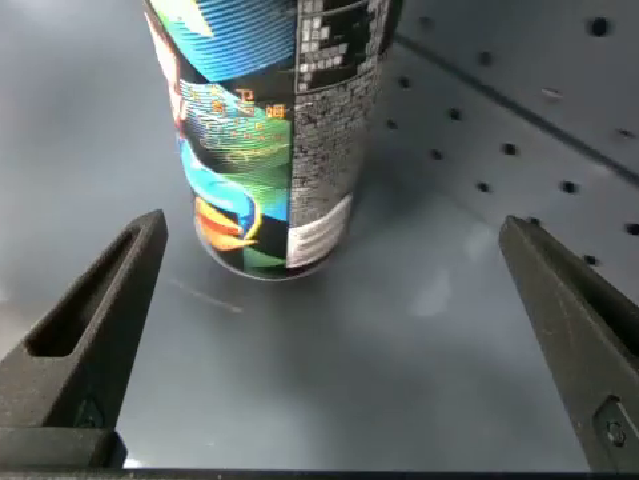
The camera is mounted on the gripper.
farther from camera: the point at (11, 148) or the point at (538, 135)? Format: JSON
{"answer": "point at (11, 148)"}
Can you tell how far the point at (413, 384) is from the camera? (in centimetres) Format: JSON
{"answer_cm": 18.7}
Range to the point at (76, 210)? (in centimetres) Format: JSON
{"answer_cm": 21.2}
Camera-to-point at (530, 35) range? (in centimetres) Format: JSON
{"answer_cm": 14.0}
Would you say the point at (192, 104) is behind the point at (461, 179), depth-wise, from the camera's view? Format: JSON
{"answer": false}
Estimate how far the point at (538, 135) lies from the point at (530, 35) in the physical scene. (in centimetres) Format: JSON
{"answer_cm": 3.6}
